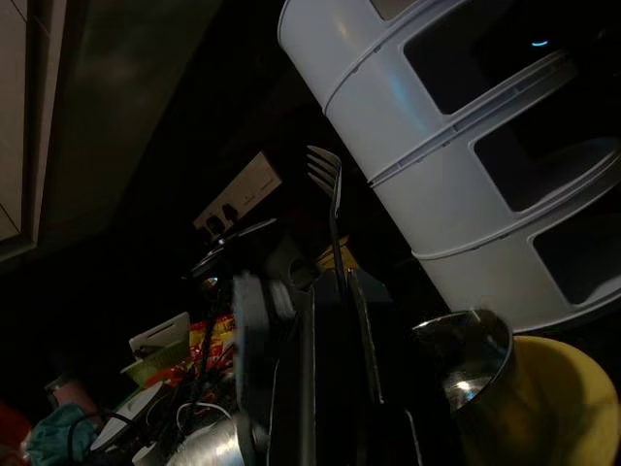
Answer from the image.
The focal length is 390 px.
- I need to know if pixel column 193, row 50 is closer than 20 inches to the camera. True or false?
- False
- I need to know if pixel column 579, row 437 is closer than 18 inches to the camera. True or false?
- True
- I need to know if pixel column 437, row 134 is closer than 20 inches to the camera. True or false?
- True
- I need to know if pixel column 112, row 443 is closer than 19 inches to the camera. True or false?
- False
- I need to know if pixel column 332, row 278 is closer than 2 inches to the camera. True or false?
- False
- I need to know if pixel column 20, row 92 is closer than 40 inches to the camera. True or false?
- True
